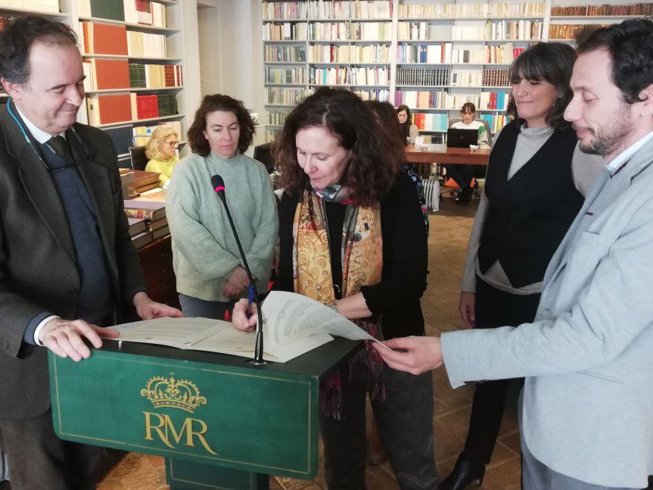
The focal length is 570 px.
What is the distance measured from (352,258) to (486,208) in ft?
3.11

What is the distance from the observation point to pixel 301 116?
1.61 metres

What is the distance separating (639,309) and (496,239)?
1.17 metres

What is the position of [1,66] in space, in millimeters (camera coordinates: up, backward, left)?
(440, -1391, 802)

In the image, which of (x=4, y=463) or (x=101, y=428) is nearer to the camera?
(x=101, y=428)

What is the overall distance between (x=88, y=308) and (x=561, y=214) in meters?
1.64

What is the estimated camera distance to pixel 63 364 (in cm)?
118

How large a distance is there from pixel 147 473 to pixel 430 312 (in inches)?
101

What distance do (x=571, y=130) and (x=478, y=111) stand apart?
744 cm

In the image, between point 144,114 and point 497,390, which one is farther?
point 144,114

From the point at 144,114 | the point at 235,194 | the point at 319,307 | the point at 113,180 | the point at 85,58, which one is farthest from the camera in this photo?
the point at 144,114

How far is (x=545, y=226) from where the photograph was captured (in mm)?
2085

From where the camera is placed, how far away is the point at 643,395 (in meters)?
1.18

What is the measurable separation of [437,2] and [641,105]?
8714 mm

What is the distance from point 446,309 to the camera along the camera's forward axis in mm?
4572

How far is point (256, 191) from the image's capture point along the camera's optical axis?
2828 mm

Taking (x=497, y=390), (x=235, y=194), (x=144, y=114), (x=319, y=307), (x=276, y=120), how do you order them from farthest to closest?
(x=276, y=120) > (x=144, y=114) > (x=235, y=194) > (x=497, y=390) > (x=319, y=307)

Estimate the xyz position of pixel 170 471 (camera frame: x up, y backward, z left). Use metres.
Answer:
(-0.53, -1.35, 0.37)

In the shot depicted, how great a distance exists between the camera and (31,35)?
1.38 meters

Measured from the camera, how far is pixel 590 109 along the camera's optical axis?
1.18m

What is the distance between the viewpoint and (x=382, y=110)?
256cm

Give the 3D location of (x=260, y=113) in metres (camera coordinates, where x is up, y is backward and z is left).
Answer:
(2.31, -9.85, 1.15)

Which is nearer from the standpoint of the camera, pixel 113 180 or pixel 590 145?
pixel 590 145
